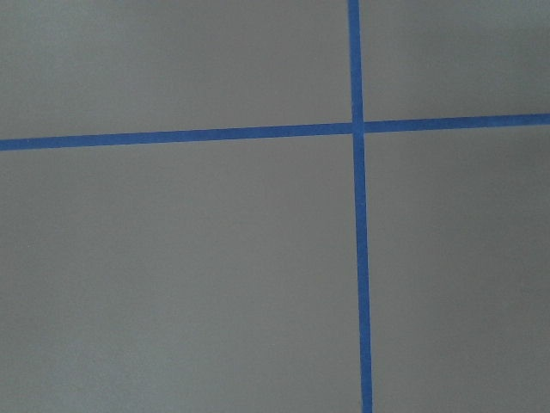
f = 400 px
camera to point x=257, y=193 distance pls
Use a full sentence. The distance from the camera to point x=257, y=193 is 14.2 in.
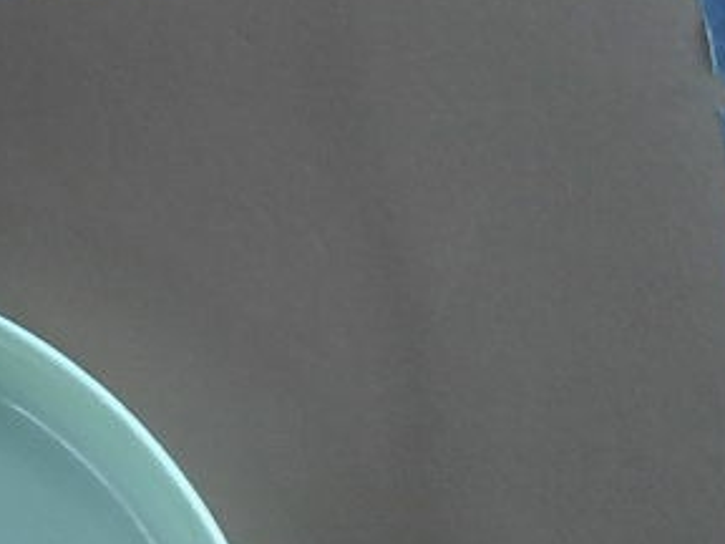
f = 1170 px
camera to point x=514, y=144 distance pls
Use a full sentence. The distance from the camera to point x=514, y=144 is 8.2 in.
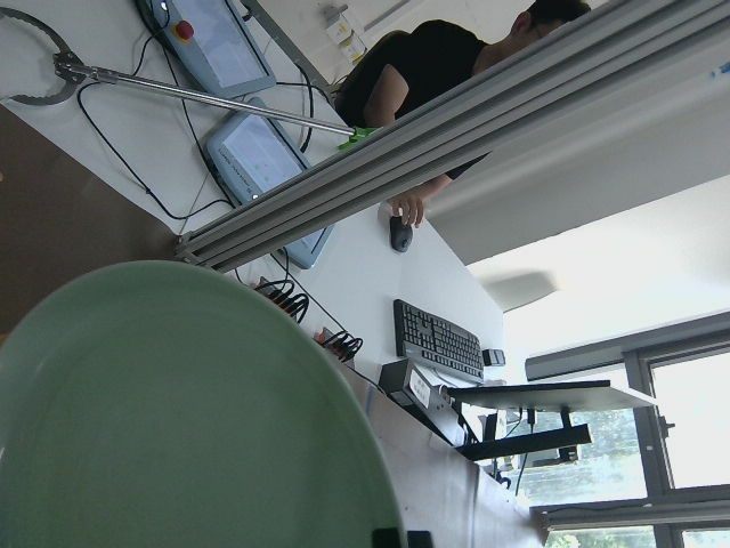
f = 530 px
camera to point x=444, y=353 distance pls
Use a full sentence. The distance from the camera to point x=444, y=353 is 55.6 in.
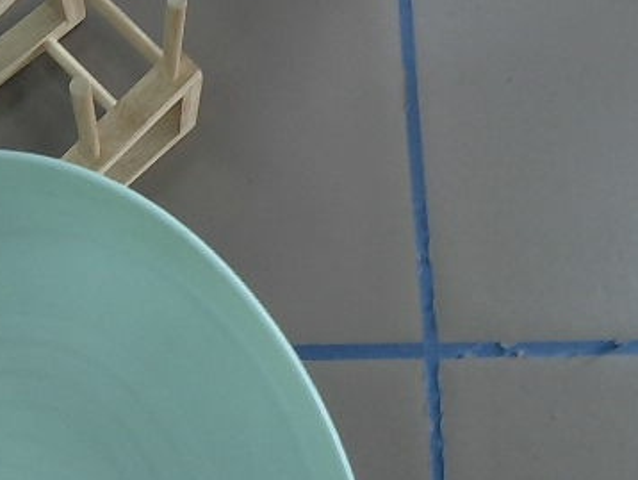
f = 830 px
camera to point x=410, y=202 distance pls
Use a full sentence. The distance from the camera to point x=410, y=202 is 21.8 in.
